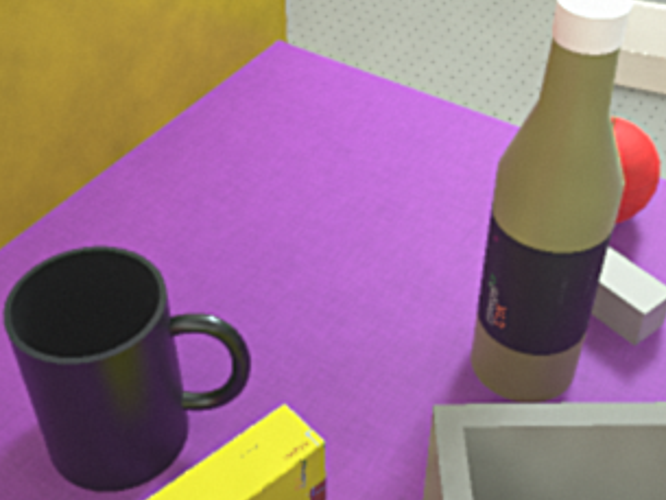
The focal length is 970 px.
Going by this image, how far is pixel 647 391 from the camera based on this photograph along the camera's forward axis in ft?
1.769

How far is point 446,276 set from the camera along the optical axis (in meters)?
0.605

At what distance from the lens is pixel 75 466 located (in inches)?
18.99

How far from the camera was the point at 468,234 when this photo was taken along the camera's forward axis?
0.633 m

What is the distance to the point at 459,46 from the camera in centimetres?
215.5

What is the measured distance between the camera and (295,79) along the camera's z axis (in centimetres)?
76.5

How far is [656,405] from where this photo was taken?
0.384 meters
